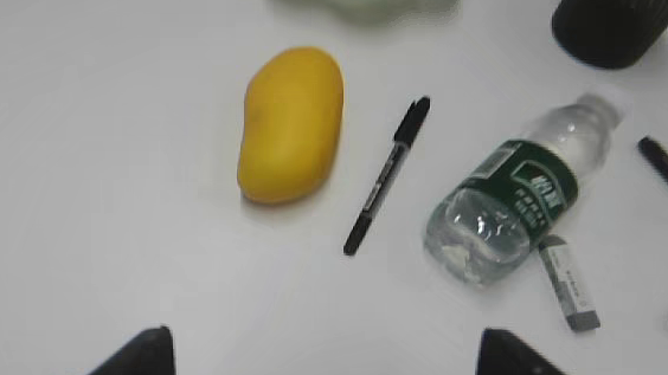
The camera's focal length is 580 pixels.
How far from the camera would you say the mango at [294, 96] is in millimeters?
Approx. 361 mm

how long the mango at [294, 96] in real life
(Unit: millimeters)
Approx. 104 mm

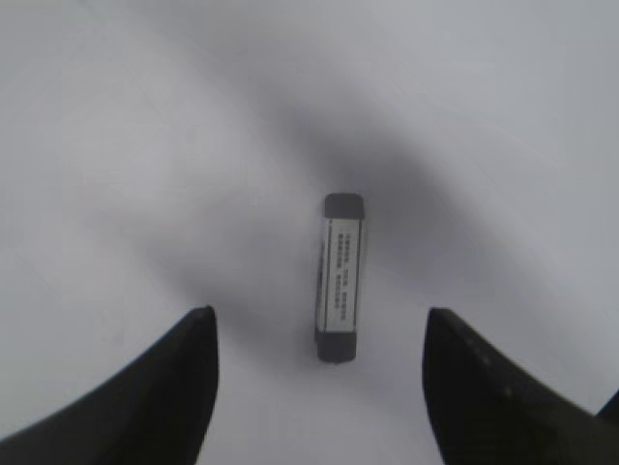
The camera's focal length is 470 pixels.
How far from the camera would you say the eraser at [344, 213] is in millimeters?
Approx. 185 mm

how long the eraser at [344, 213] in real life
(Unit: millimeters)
Approx. 68 mm

